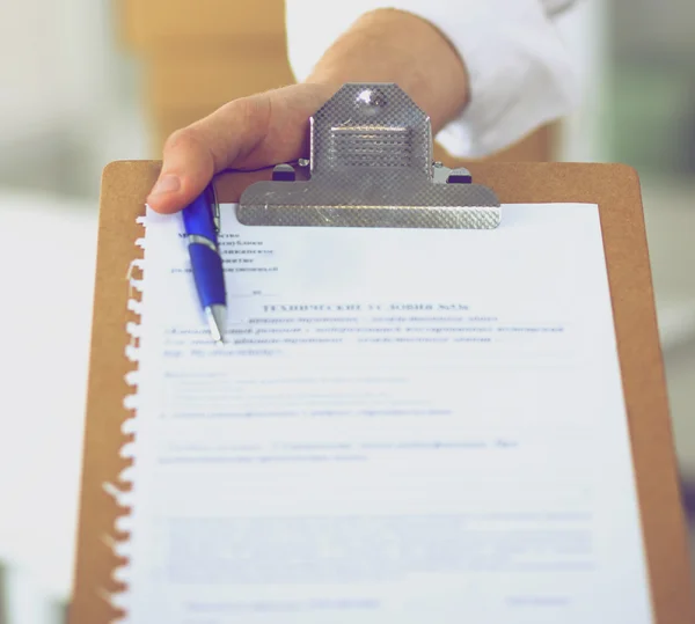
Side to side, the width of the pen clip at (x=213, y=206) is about 0.4cm.
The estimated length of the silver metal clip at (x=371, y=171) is 11.3cm.
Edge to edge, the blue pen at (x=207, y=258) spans 1.3cm.
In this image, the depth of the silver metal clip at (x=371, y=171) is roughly 66.6cm.
